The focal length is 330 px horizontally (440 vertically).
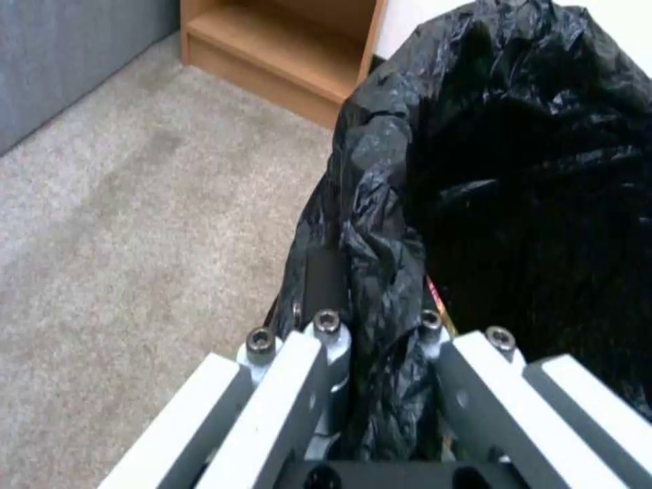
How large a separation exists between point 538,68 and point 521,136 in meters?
0.03

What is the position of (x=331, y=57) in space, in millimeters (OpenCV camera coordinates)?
(14, -328, 790)

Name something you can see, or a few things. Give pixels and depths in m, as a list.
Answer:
- crinkly black bag (517, 169): 0.198 m

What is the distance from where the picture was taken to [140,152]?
54.3cm

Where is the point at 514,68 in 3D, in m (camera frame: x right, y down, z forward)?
(0.096, -0.066, 0.169)

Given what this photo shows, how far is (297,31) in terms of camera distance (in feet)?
2.70

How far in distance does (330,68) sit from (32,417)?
67.5 cm

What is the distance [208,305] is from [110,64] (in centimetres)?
44.1

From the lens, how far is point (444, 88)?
0.536ft

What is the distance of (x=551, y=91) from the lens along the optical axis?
0.569 ft

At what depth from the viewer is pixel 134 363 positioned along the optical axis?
358mm

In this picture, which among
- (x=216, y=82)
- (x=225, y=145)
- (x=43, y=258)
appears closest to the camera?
(x=43, y=258)

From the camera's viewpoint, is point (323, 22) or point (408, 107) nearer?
point (408, 107)

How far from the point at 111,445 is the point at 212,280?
0.18 meters

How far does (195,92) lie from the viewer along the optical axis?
68.0 centimetres

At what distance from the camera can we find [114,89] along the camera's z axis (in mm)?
616

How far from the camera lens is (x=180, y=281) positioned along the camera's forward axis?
42.8 cm

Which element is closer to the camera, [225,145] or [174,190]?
[174,190]
